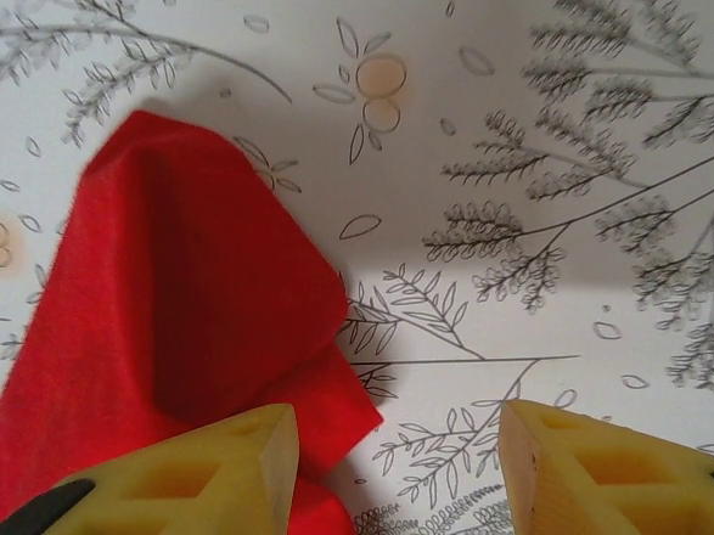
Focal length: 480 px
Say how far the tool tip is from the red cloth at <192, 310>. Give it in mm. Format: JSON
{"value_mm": 55}
